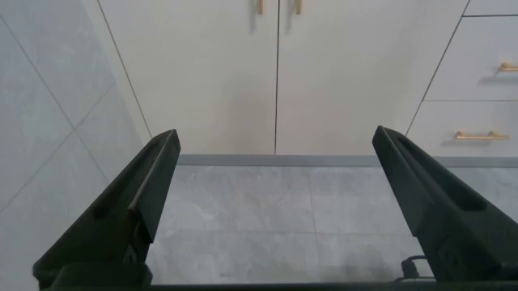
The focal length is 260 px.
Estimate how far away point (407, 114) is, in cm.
77.6
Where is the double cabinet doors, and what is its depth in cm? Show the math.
Location: (242, 73)
Opposite edges: (129, 77), (430, 77)
Size in pixels = 430 - 129 = 301 px
Actual size ≈ 81.9 cm
Depth = focal length * actual size / size in pixels = 260 * 81.9 / 301 = 70.7 cm
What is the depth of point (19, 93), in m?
0.459
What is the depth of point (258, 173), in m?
1.031
